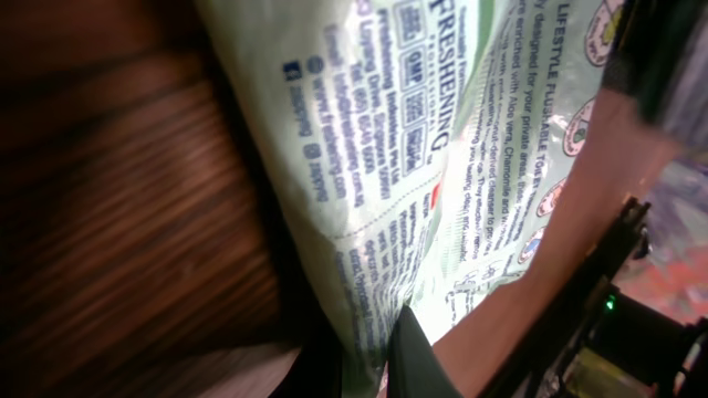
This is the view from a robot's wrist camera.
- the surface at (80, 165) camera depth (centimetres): 4.5
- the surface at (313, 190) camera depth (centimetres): 6.1
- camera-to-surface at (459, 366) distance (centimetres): 21.0
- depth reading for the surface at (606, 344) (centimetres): 31.0
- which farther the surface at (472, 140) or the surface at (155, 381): surface at (472, 140)
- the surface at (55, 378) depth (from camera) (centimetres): 5.5
